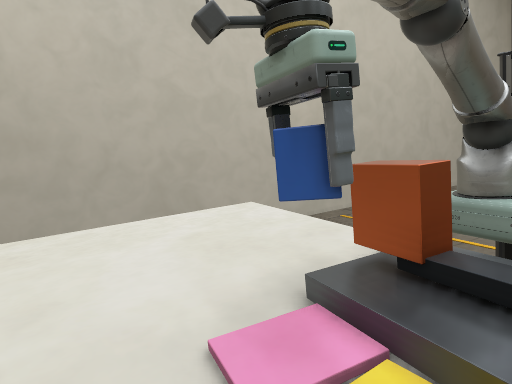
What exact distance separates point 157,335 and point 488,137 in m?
0.789

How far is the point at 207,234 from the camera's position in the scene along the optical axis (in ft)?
3.222

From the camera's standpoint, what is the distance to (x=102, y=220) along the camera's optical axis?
389.4 cm

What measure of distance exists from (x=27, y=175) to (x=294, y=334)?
13.179ft

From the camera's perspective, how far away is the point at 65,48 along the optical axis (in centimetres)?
361.2

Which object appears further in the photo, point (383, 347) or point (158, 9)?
point (158, 9)

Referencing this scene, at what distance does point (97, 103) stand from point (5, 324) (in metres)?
3.733

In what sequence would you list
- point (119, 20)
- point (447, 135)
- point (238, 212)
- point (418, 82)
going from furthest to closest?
point (447, 135) > point (418, 82) > point (119, 20) > point (238, 212)

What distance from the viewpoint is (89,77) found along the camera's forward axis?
3727mm

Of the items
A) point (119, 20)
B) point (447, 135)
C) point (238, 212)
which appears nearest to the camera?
point (238, 212)

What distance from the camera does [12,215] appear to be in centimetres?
352.6

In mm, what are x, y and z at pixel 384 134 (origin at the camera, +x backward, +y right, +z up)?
(-5605, 2139, 957)

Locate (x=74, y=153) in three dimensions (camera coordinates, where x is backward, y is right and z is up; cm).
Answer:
(-372.2, -200.7, 42.6)

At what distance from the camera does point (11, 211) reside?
3520 millimetres

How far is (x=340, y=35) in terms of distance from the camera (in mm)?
281

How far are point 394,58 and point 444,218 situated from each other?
595.7 centimetres

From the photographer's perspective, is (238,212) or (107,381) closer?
(107,381)

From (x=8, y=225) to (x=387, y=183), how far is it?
4.136 m

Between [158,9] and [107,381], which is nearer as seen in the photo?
[107,381]

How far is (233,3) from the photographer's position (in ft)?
14.275

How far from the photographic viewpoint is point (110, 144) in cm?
386.8

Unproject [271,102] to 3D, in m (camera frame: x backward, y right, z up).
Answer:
(-0.345, 0.016, 0.092)

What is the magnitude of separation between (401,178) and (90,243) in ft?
2.994
